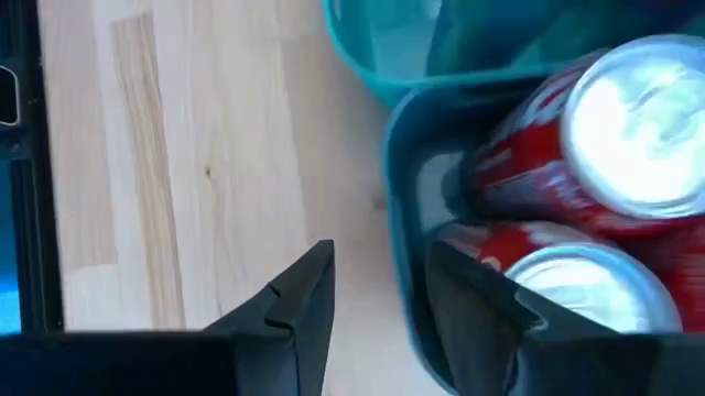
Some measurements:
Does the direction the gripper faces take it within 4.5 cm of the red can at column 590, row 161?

no

